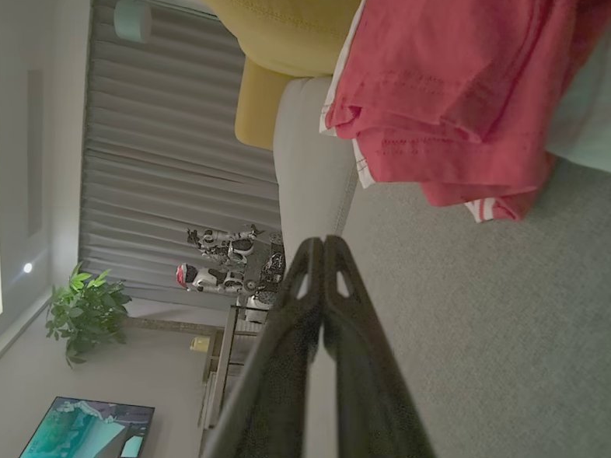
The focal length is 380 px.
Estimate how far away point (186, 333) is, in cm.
375.0
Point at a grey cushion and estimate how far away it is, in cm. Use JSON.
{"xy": [330, 178], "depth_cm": 71.8}
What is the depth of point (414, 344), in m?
0.244
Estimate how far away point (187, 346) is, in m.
3.638
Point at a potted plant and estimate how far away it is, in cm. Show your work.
Position in the image: (85, 316)
Endpoints: (55, 338), (123, 286)
Apparent size = √((123 − 55)² + (338 − 286)²) = 86 px
Real size ≈ 72.4 cm
Distance from the camera = focal length × real size / apparent size = 380 × 72.4 / 86 = 319.9 cm
